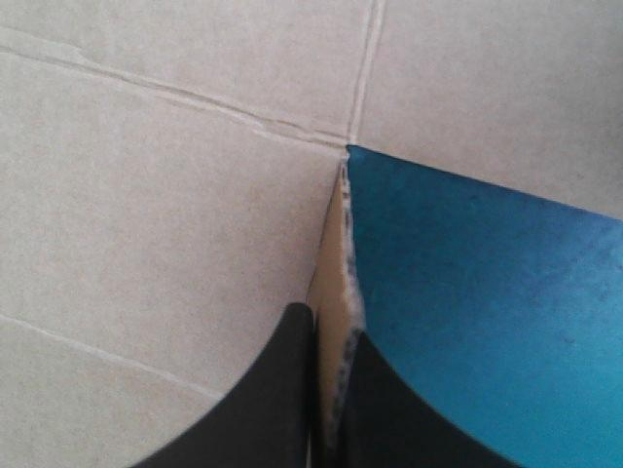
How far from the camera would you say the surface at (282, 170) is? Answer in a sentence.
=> It's about 146 mm away.
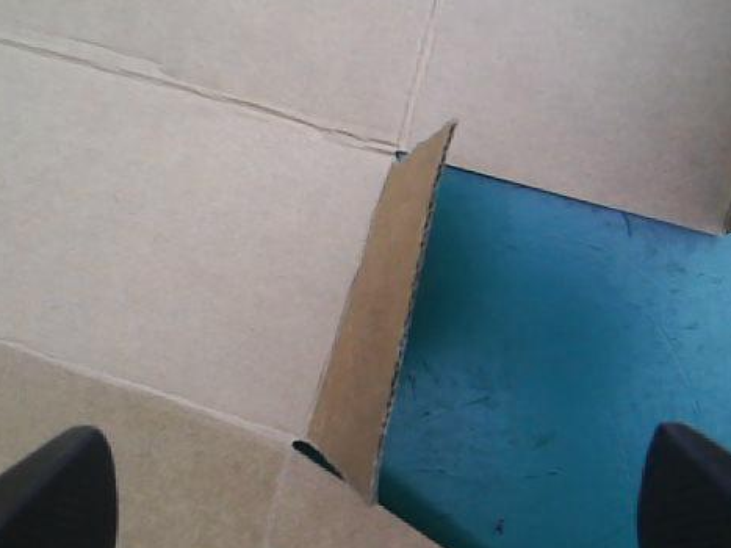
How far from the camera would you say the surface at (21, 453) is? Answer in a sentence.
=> It's about 280 mm away.
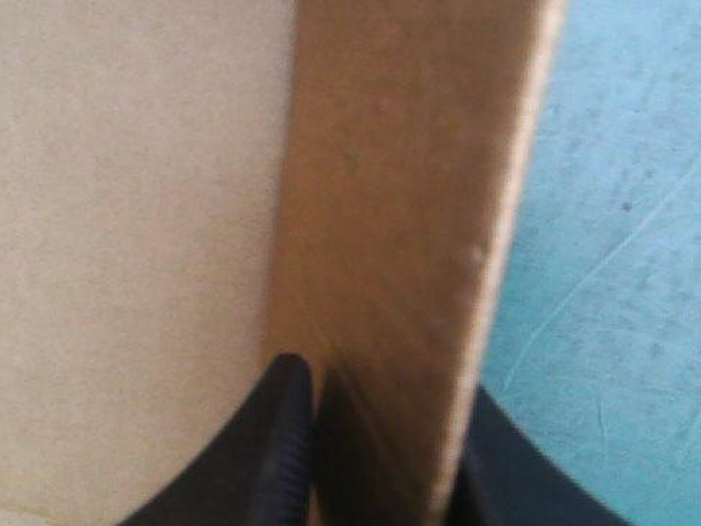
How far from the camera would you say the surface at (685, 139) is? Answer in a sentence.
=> It's about 174 mm away.
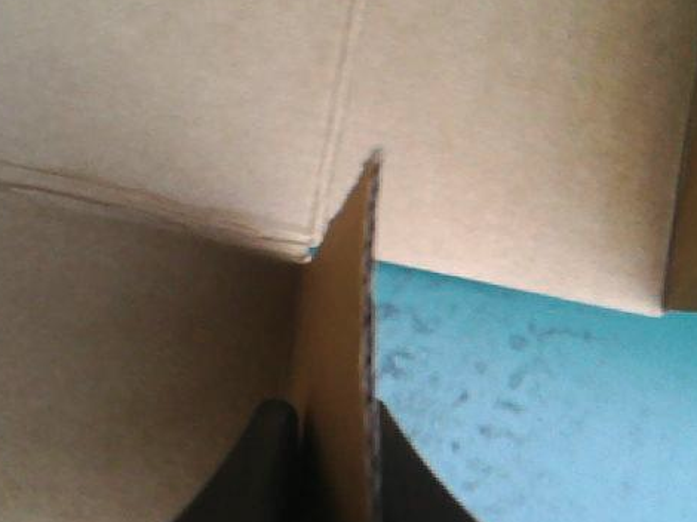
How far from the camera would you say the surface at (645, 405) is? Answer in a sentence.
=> It's about 259 mm away.
